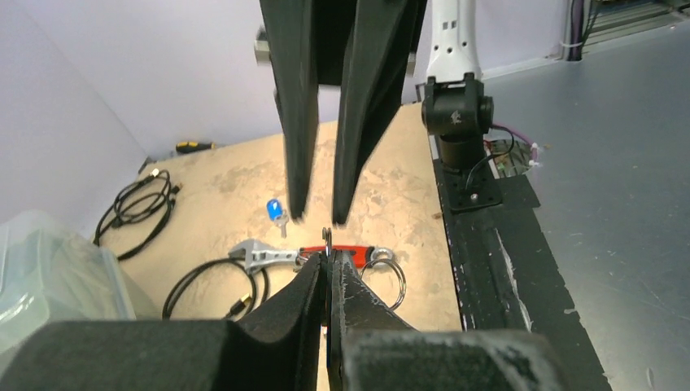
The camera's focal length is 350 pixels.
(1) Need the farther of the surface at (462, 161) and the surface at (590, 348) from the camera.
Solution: The surface at (462, 161) is farther.
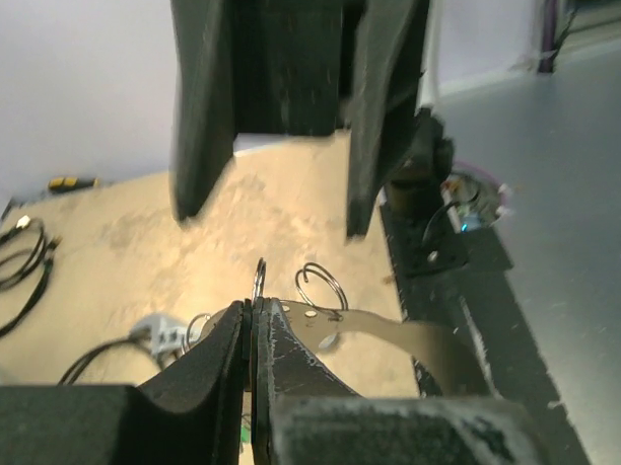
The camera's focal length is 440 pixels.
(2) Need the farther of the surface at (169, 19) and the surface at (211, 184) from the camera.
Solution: The surface at (169, 19) is farther.
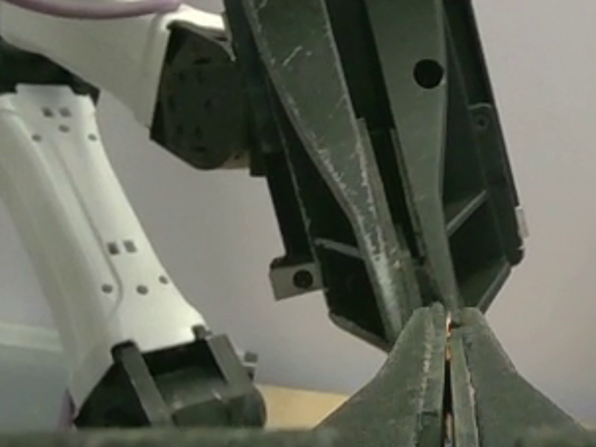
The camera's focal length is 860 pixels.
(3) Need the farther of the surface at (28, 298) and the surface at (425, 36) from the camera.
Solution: The surface at (28, 298) is farther.
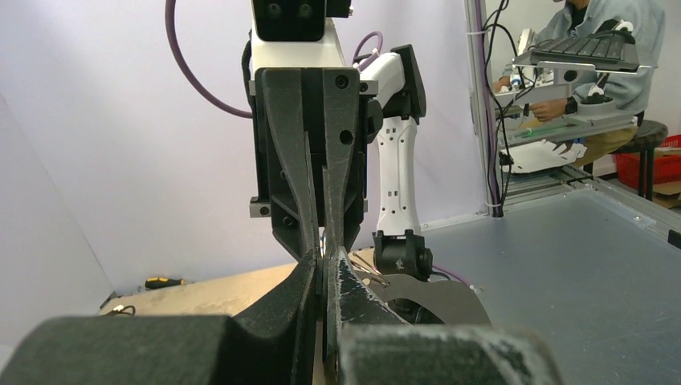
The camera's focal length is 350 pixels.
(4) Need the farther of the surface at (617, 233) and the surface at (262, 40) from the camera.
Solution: The surface at (617, 233) is farther.
